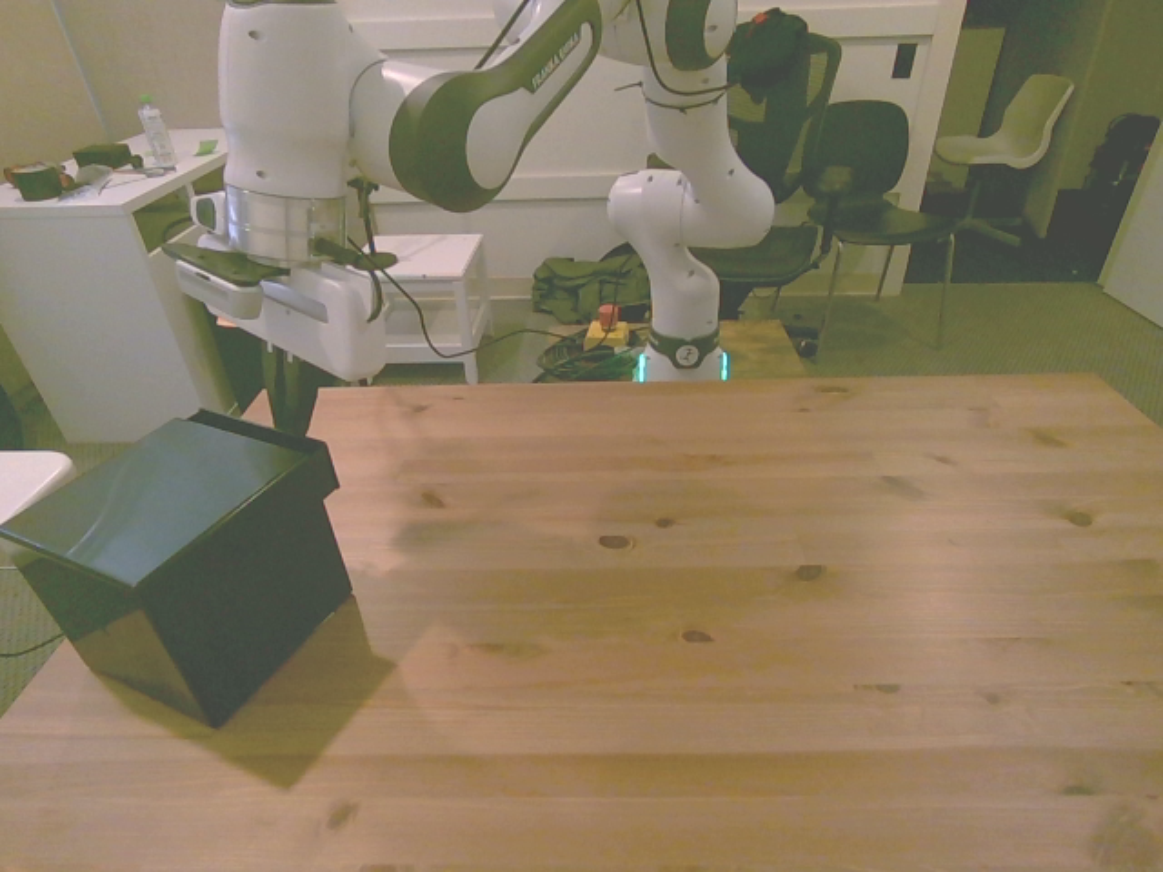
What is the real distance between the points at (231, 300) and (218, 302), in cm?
1.9
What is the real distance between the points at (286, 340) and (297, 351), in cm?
1.3
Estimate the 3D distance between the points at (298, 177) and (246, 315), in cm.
13.8
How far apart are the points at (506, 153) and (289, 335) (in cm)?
21.8
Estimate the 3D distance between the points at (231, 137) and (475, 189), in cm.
16.9
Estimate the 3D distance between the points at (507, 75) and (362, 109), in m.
0.111
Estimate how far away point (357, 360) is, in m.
0.528
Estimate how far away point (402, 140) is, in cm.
51.1
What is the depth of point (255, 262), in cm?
53.7
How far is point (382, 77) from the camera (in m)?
0.527
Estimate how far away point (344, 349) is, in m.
0.524
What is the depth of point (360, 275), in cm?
51.5
